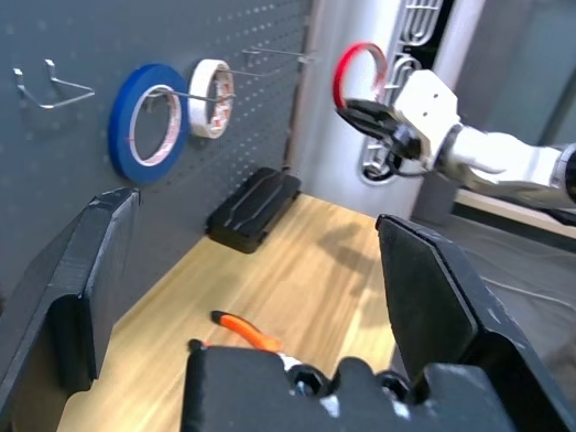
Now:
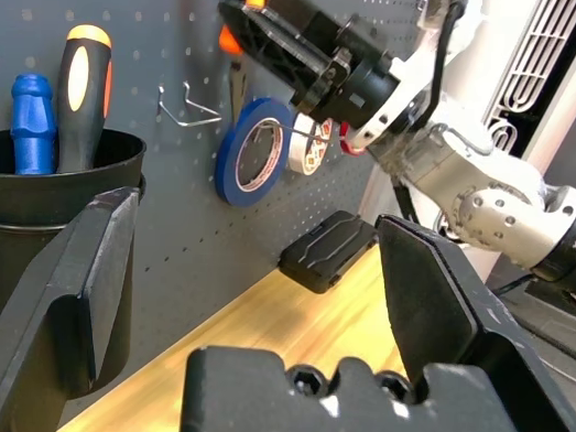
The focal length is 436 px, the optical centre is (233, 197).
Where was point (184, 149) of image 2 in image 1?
[67, 132]
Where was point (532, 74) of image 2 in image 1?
[426, 6]
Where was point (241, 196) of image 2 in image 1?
[146, 171]
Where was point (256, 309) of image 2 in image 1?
[187, 281]
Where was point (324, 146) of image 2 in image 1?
[229, 105]
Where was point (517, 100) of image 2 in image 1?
[415, 34]
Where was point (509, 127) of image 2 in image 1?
[412, 61]
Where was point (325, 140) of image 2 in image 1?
[229, 99]
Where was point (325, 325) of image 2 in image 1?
[258, 284]
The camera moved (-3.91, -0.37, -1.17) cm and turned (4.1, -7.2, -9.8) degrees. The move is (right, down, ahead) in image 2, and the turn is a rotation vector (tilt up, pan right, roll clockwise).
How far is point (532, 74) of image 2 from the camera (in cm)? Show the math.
Match in image 1: (426, 6)
Lens distortion: too large to triangulate
Depth ≈ 88.5 cm
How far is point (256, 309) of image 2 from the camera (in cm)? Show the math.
Match in image 1: (187, 281)
Lens distortion: small
Corrected for the turn = (187, 281) rotated by (-4.1, 7.2, 9.8) degrees = (225, 308)
Parallax in x = 225 - 256 = -31 px
Pixels from centre = 225 - 233 = -8 px
Depth = (focal length * move right - pixels from centre * move ahead) / parallax = (436 * (-3.91) - (-8) * (-1.17)) / (-31) = (-1704.76 - 9.36) / (-31) = -1714.12 / (-31) = 55.3 cm
